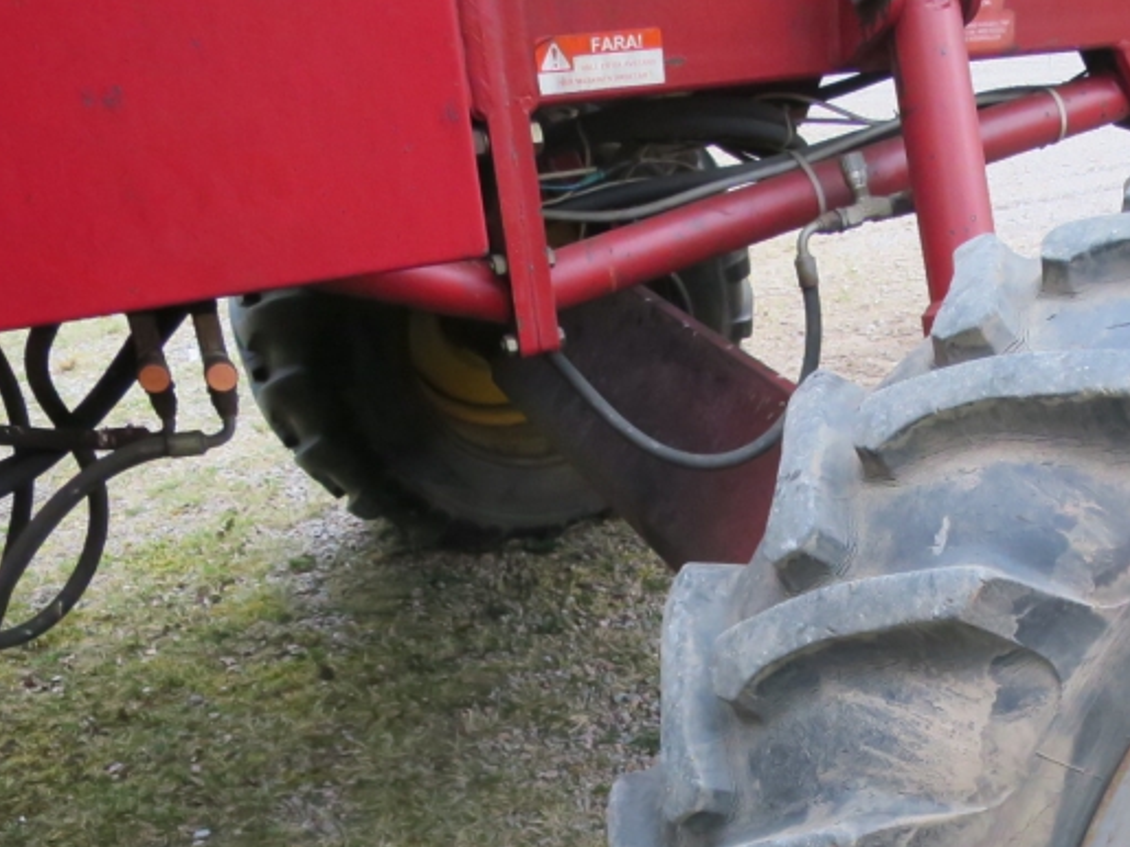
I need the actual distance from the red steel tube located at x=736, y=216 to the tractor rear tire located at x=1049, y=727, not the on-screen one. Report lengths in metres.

0.86m

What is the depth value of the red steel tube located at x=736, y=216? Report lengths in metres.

2.17m

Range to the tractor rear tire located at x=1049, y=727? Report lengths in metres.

1.55m

